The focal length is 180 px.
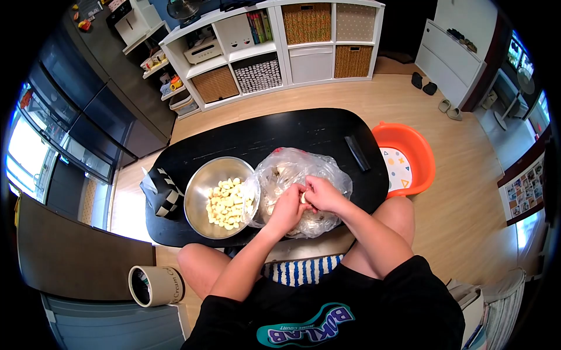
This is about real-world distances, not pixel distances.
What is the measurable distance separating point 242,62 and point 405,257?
4.526 feet

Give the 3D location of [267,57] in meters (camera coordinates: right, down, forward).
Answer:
(-0.102, -0.875, 1.041)

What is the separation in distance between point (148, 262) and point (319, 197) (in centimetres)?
117.0

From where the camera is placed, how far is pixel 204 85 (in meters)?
1.19

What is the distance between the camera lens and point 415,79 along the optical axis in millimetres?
1235

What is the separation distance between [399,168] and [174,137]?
5.384 feet

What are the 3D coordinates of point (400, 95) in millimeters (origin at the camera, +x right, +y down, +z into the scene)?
(1031, -755, 1188)

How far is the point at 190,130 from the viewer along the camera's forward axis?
1.30m

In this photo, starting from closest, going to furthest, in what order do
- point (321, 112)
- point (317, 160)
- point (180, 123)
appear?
point (317, 160)
point (321, 112)
point (180, 123)

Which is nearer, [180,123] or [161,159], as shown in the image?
[161,159]

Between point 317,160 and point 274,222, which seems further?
point 317,160

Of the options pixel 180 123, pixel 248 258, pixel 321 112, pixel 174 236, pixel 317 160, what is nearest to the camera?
pixel 248 258

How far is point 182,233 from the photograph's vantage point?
555 mm

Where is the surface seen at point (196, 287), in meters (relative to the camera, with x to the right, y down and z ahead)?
(-0.238, 0.294, 0.394)

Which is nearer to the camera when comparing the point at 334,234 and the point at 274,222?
the point at 274,222

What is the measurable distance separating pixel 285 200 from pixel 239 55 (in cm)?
118.3

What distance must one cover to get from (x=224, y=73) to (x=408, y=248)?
144.6 centimetres

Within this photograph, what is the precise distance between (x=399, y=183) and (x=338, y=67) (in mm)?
1035

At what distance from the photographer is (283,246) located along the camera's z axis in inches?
35.34

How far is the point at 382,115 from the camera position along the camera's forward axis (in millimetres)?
1104

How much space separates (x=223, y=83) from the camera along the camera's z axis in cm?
121.1

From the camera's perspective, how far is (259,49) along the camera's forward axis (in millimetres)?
1048

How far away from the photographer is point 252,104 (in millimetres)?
1306
